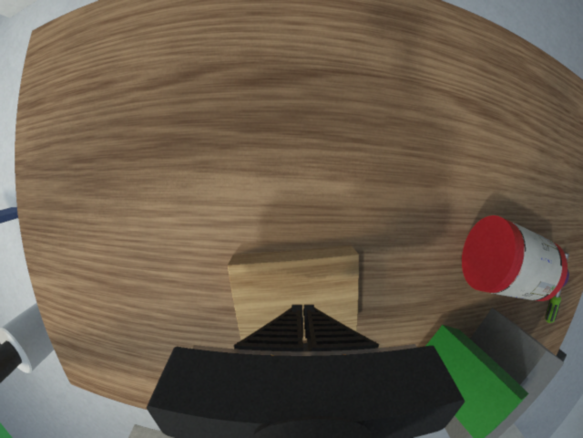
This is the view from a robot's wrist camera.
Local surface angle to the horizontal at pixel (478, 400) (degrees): 73°
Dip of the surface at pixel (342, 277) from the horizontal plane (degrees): 0°
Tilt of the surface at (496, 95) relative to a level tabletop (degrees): 0°
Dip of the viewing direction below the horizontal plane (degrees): 78°
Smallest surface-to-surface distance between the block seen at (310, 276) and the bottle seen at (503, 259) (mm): 110 mm
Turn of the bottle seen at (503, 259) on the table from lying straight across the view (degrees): 15°
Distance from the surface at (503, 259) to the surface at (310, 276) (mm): 162 mm
